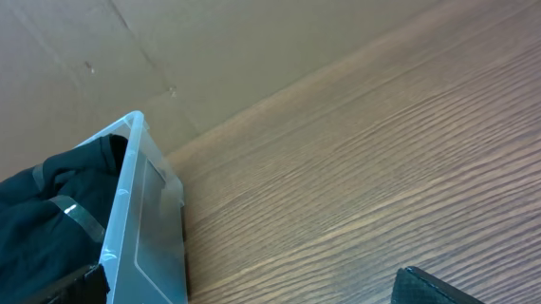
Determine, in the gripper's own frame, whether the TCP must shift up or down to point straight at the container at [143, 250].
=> The gripper should go down.
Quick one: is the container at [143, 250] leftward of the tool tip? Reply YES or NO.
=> YES
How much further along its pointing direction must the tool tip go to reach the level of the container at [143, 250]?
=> 13.3cm more.
